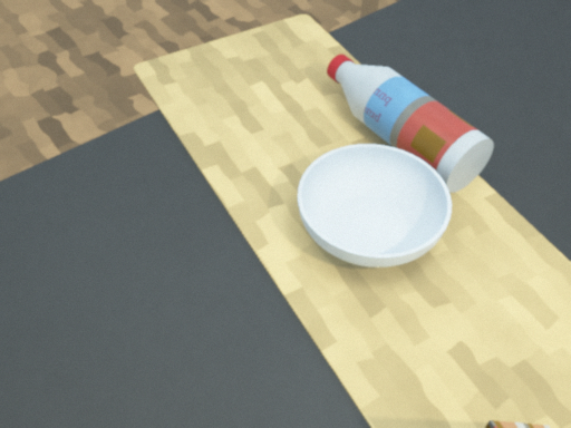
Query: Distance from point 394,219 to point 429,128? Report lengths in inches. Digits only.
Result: 3.7
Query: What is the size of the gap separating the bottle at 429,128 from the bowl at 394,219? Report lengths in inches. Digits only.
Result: 0.3
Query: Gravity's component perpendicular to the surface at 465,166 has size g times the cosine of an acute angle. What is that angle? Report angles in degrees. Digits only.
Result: 90
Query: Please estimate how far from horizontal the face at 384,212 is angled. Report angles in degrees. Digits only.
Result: 0
